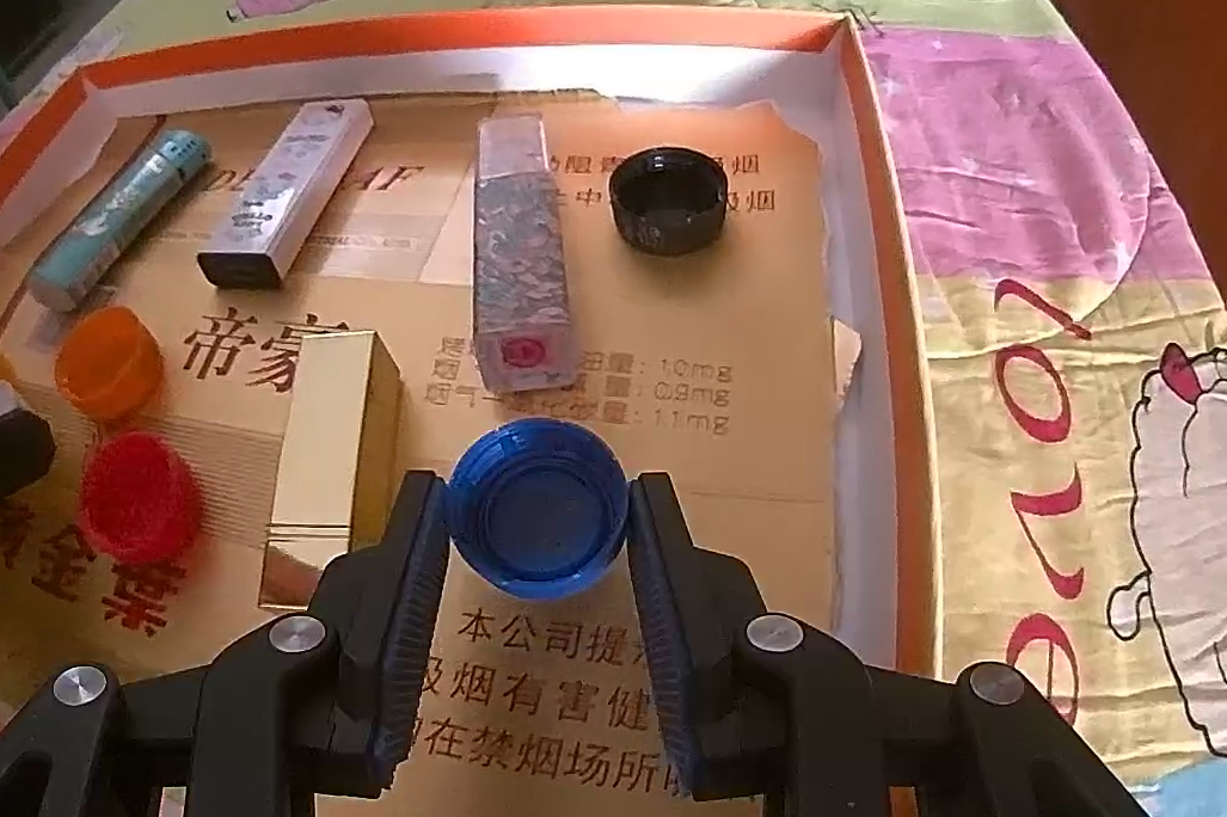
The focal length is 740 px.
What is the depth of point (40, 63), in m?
2.01
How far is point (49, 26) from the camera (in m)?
2.18
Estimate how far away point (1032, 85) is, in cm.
21.6
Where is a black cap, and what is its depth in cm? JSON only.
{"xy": [666, 192], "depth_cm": 18.6}
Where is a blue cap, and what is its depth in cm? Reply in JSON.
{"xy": [540, 495], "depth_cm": 12.5}
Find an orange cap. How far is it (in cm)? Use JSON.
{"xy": [109, 370], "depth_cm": 16.9}
